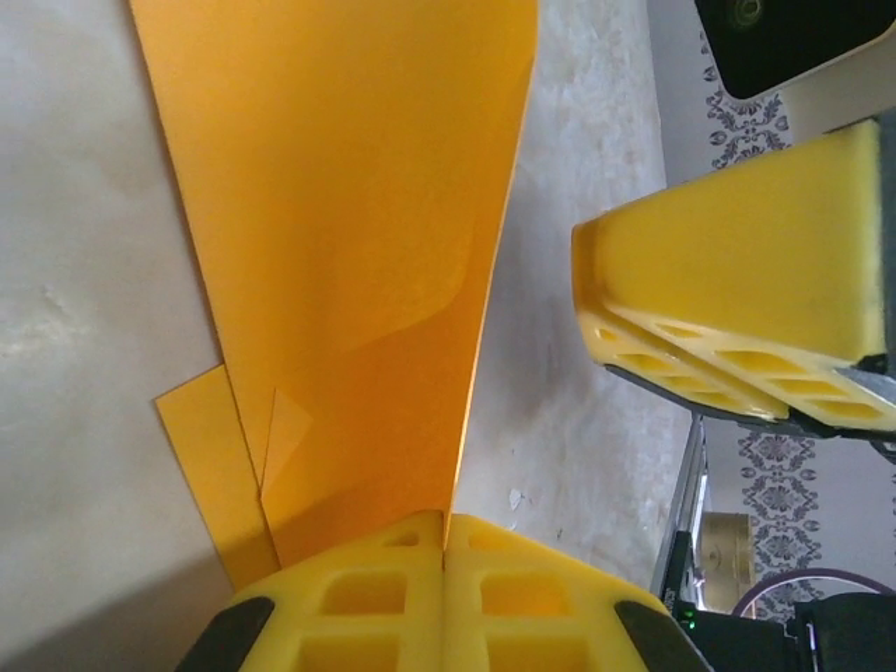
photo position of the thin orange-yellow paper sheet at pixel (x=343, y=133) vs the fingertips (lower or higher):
higher
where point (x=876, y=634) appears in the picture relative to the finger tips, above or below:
below
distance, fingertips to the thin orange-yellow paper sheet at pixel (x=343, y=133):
68 millimeters
